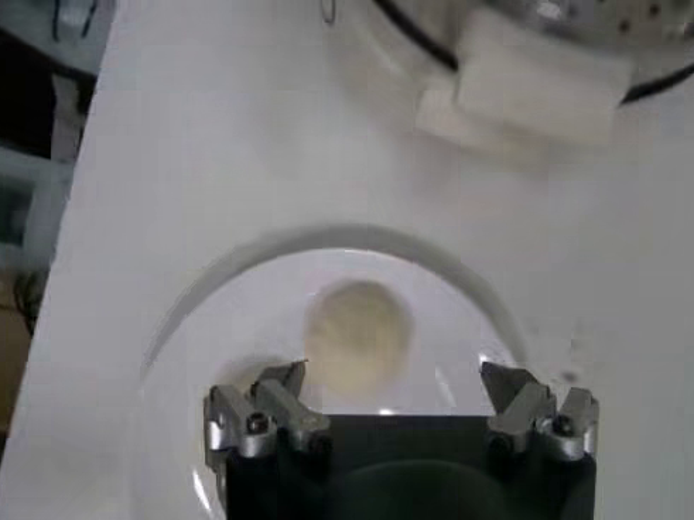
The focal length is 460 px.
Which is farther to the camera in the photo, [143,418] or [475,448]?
[143,418]

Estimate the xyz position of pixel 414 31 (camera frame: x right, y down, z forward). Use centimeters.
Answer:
(4.0, -13.4, 27.0)

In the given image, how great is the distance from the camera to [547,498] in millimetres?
131

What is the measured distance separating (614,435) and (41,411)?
1.463ft

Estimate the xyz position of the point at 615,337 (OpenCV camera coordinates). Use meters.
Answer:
(0.227, 0.065, 0.377)

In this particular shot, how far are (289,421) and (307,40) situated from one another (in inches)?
12.49

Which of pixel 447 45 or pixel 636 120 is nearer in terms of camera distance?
pixel 447 45

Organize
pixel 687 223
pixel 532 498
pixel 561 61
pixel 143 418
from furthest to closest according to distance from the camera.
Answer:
pixel 687 223 → pixel 143 418 → pixel 561 61 → pixel 532 498

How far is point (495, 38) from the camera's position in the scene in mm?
235

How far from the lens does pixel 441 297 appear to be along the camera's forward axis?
349 mm

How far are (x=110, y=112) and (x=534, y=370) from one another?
0.388m

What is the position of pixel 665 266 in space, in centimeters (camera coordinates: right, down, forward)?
(27.6, 0.6, 38.4)

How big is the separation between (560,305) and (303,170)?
23.8 centimetres

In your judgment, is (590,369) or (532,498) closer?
(532,498)

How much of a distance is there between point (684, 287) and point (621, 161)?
12.3 centimetres

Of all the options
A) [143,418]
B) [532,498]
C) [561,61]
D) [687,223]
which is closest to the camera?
[532,498]

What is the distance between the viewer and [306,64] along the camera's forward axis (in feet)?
1.222

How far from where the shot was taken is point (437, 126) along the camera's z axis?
0.352 metres

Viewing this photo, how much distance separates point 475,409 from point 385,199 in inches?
7.14

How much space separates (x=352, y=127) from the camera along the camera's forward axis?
1.220 feet

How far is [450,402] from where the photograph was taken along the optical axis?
0.361m

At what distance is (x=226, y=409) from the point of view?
0.163 meters

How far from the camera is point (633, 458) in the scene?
37.1 centimetres
